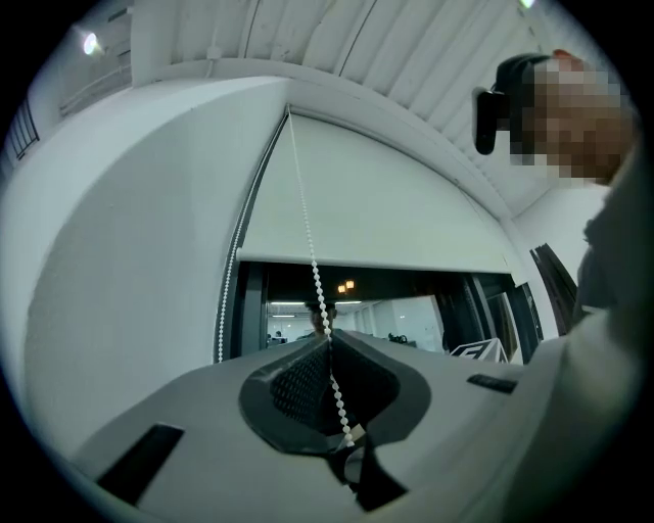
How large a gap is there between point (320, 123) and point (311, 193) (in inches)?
28.06

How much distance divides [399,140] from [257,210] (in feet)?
3.731

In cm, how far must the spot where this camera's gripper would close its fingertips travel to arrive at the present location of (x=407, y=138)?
131.7

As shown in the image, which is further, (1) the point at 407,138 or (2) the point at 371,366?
(1) the point at 407,138

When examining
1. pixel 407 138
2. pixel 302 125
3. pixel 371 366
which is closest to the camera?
pixel 371 366

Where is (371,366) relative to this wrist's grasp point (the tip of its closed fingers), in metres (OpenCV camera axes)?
(0.014, 0.000, -0.043)

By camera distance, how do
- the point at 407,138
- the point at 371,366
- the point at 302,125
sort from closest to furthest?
the point at 371,366
the point at 302,125
the point at 407,138

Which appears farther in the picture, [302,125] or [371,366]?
[302,125]

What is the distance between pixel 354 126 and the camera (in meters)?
0.762

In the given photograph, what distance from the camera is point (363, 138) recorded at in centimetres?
77.8

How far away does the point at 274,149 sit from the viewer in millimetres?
419

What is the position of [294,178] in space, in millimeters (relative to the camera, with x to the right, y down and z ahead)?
(-86, -215, 371)

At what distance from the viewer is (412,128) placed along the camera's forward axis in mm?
819

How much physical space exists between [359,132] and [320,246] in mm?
955

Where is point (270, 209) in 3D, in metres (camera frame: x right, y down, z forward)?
(-0.117, -0.103, 0.295)

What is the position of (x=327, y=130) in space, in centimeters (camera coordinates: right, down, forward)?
(0.0, -68.0, 66.3)

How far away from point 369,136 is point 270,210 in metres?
0.955

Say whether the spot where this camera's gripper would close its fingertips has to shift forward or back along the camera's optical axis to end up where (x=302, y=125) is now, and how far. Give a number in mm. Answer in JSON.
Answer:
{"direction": "forward", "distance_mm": 503}

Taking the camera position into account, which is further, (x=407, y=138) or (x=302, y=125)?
(x=407, y=138)

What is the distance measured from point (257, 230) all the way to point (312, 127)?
718 millimetres

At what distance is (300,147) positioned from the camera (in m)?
0.472

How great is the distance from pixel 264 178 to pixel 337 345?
390mm

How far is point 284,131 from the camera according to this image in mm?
518

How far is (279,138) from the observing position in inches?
18.45

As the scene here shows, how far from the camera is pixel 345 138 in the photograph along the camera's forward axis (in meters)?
0.672

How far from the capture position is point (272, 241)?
26.3 centimetres
